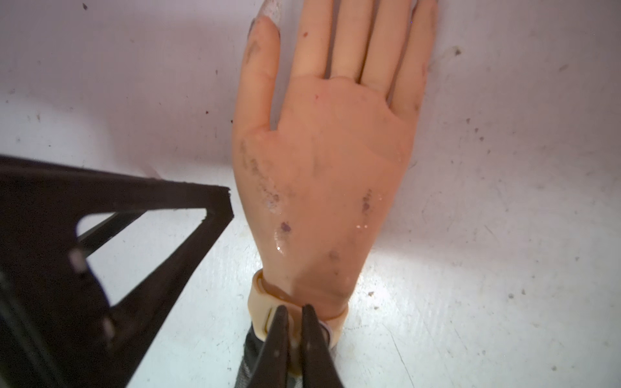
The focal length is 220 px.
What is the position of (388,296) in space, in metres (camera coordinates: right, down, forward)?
(0.055, 0.061, 0.138)

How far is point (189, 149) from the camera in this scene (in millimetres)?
152

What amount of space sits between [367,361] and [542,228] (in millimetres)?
126

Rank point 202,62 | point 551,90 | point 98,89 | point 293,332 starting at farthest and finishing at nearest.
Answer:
point 98,89, point 202,62, point 551,90, point 293,332

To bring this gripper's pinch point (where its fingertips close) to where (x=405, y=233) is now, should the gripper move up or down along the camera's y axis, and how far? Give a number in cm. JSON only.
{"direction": "up", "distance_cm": 2.8}

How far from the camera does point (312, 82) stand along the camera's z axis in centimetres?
10.2

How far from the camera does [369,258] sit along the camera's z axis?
13.7 centimetres

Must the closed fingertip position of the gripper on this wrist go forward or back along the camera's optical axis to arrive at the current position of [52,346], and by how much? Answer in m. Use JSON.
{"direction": "back", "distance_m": 0.038}

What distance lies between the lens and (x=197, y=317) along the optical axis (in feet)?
0.566

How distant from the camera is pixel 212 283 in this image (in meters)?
0.165

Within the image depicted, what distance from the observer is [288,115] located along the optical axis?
0.337 feet

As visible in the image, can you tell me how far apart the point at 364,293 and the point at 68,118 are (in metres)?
0.256

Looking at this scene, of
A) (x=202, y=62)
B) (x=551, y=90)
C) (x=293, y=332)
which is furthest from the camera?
(x=202, y=62)

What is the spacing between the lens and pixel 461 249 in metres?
0.124

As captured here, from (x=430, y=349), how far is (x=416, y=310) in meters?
0.025

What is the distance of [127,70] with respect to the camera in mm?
155

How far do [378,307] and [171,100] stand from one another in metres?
0.191

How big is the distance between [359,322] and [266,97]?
14.1 centimetres

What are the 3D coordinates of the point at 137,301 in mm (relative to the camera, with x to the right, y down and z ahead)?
(-59, 36, 78)

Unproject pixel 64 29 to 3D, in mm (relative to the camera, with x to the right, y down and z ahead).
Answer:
(-177, -115, 162)

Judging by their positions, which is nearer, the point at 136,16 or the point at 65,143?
the point at 136,16

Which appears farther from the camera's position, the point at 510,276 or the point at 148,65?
the point at 148,65

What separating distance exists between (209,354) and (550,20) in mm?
286

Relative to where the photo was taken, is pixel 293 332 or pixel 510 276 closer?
pixel 293 332

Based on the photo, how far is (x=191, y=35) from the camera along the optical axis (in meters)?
0.141

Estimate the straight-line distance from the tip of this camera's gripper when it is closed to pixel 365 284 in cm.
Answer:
6.0

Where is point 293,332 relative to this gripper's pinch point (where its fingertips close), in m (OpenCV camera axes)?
(-0.004, 0.000, -0.011)
